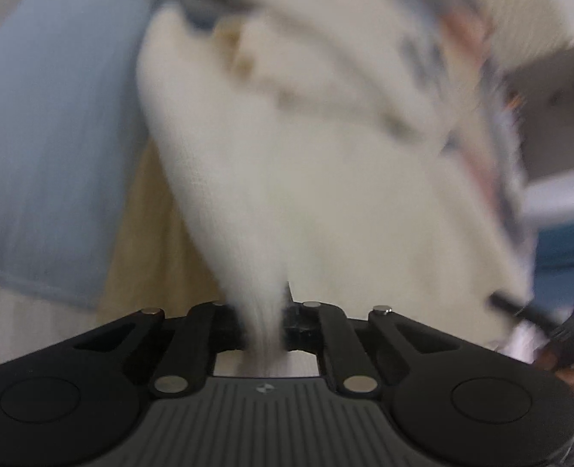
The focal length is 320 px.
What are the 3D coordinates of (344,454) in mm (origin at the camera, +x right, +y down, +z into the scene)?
(11, 39, 46)

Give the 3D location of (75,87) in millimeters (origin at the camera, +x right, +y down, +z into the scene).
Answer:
(-152, -104, 179)

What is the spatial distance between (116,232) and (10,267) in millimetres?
79

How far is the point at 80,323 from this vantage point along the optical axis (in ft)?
0.548

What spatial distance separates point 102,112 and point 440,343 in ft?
0.778

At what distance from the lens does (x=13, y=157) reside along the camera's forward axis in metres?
0.148

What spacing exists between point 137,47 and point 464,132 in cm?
72.4

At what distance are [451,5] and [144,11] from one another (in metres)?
0.939

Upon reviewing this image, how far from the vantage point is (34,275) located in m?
0.153

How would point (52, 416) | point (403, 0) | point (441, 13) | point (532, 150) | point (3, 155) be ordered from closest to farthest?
point (52, 416)
point (3, 155)
point (403, 0)
point (441, 13)
point (532, 150)

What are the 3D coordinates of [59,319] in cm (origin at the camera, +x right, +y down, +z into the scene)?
(-14.0, 5.6, 15.9)

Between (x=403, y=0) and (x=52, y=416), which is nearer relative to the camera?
(x=52, y=416)

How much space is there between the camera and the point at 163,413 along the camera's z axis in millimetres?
53

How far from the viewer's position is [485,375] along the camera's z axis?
0.058m

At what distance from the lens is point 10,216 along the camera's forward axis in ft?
0.477

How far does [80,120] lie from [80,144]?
1.8 cm

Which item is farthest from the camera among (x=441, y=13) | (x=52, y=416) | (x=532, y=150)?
(x=532, y=150)

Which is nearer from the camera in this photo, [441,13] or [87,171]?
[87,171]

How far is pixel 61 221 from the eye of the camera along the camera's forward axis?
0.553 ft

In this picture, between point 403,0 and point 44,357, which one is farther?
point 403,0

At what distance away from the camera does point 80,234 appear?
17.6cm

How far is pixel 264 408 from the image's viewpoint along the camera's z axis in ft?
0.188

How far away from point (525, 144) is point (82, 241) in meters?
2.017
